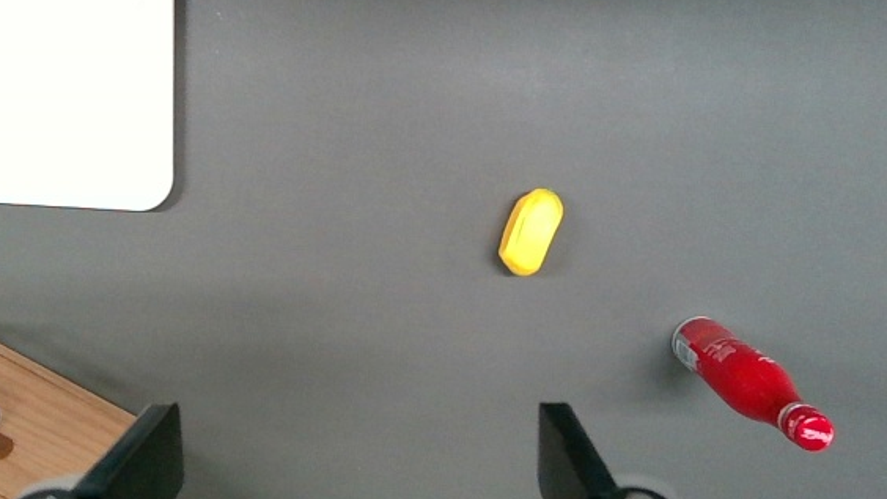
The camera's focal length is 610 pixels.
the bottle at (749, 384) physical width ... 0.049m.
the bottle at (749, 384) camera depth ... 0.471m.
